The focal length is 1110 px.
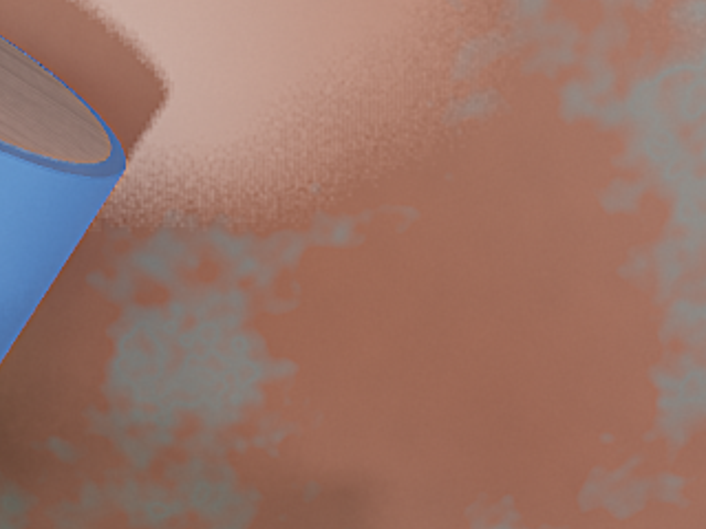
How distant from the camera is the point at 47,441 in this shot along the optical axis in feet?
0.37

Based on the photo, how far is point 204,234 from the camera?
0.351 ft

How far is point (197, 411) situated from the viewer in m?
0.11

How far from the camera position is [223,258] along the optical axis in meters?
0.11

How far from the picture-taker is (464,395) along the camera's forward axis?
4.54 inches

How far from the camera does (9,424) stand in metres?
0.11

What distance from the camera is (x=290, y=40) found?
0.10 metres

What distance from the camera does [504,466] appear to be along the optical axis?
0.12 m
